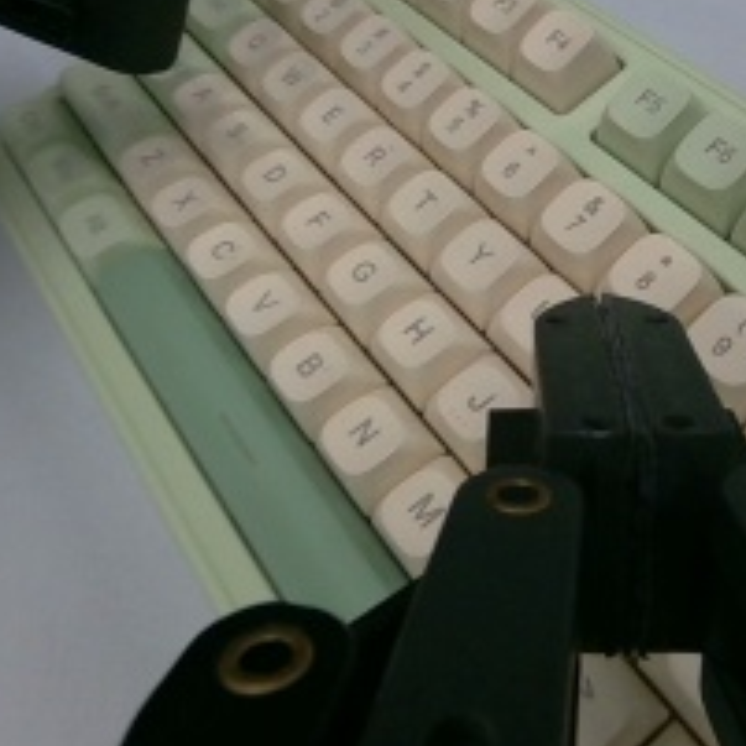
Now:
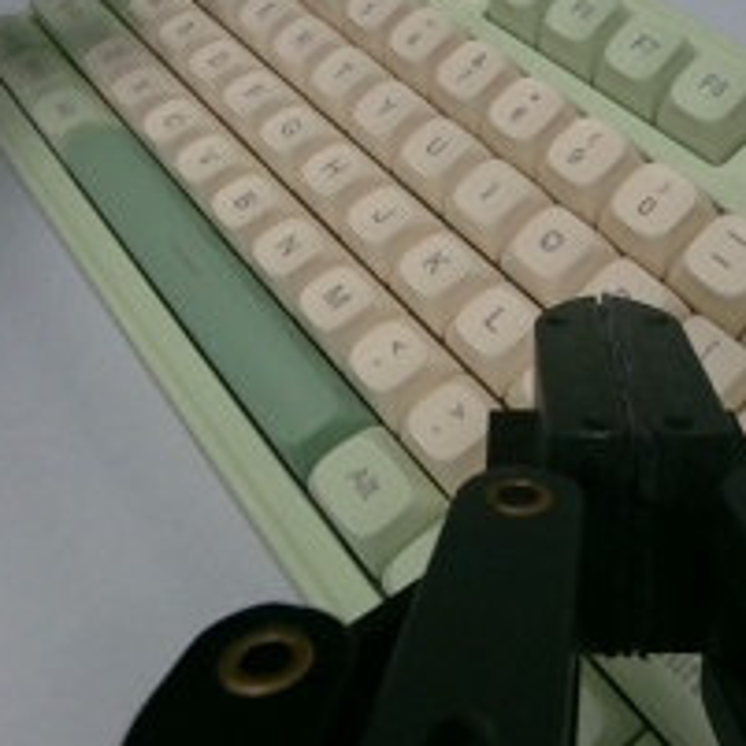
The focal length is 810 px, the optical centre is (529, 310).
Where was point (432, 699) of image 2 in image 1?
on the gripper
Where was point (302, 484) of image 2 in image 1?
out of view
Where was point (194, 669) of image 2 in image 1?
on the gripper
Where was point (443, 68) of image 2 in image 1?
[550, 211]
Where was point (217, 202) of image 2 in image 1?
[277, 365]
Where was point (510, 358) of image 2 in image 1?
hidden
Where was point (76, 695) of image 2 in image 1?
out of view
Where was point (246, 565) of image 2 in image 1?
out of view
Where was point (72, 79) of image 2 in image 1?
[105, 184]
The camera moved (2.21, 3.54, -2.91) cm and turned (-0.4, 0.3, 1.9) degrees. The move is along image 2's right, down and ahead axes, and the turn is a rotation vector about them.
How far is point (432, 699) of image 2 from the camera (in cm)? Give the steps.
Match in image 1: it moves with the camera, so can't triangulate
Depth by eye ≈ 4.7 cm
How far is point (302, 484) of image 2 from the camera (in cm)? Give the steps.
Match in image 1: out of view, so can't triangulate
Depth by eye ≈ 15.1 cm
